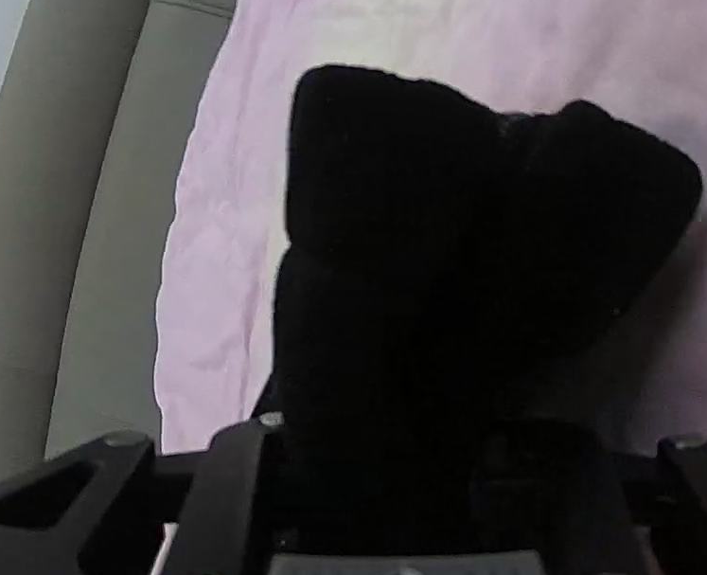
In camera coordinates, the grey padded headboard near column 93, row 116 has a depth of 40.1 inches.
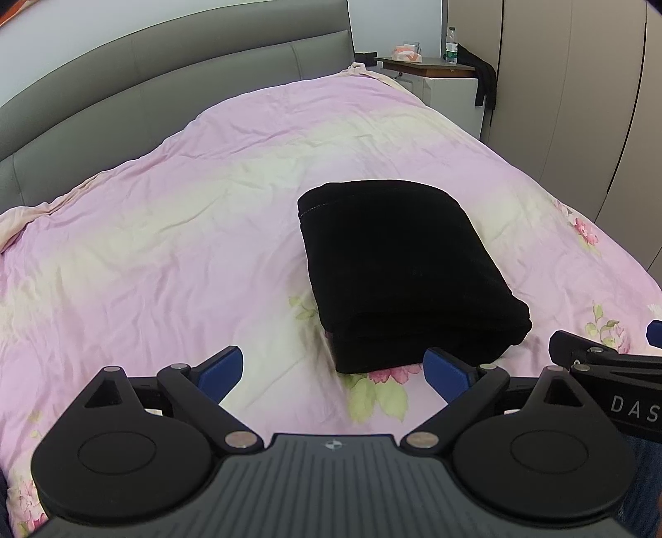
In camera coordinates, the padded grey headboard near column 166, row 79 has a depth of 34.7 inches.
